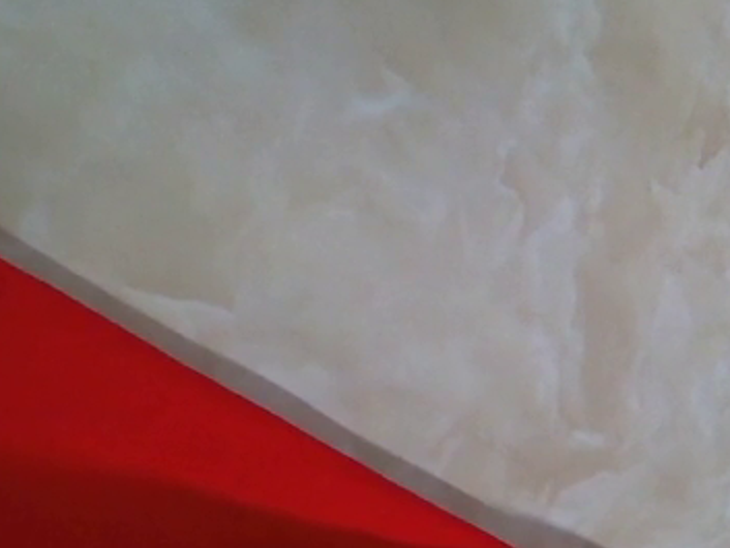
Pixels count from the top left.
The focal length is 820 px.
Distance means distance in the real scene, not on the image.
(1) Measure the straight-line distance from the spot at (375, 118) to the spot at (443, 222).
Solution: about 0.031 m
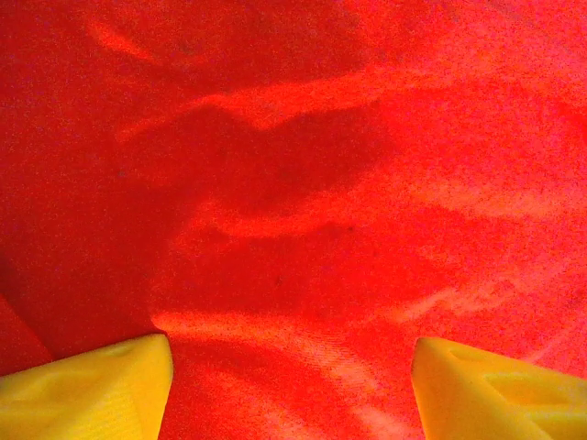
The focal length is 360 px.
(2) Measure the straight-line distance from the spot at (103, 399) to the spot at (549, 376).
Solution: about 0.084 m
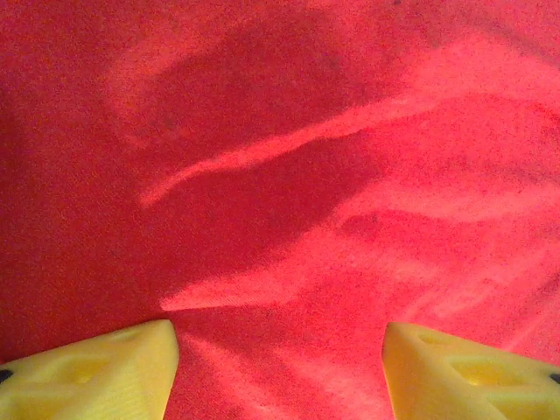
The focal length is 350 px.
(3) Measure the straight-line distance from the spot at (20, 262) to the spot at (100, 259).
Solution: about 0.016 m
